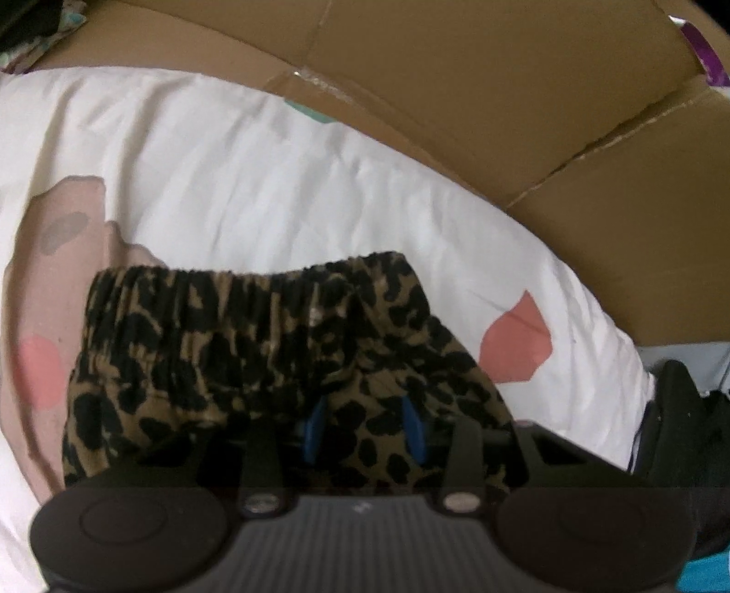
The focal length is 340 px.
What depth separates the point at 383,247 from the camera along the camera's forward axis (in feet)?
0.566

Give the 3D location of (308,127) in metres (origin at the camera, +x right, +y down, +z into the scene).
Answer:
(-0.032, -0.096, 0.174)

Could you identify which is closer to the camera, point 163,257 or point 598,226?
point 163,257

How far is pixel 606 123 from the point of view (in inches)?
6.13

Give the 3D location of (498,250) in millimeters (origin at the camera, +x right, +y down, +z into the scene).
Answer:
(86, -31, 206)

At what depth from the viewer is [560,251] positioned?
270 mm

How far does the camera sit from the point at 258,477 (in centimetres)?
6.6

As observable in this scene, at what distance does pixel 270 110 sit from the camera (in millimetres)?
167

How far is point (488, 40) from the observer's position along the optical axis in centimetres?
16.1

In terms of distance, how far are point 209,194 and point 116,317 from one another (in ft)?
0.233

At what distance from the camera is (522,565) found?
37 millimetres

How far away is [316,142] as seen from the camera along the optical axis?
6.83 inches

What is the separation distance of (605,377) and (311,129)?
27.5 cm

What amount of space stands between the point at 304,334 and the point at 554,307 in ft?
0.589

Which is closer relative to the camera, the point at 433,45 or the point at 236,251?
the point at 236,251

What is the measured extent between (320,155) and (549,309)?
179 mm

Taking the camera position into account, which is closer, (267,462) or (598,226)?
(267,462)

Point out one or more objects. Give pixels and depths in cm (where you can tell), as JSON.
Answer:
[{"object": "white bed cover", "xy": [256, 173], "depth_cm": 15.5}, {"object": "gathered elastic waistband", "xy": [254, 279]}, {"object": "leopard-print garment", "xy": [228, 348]}]
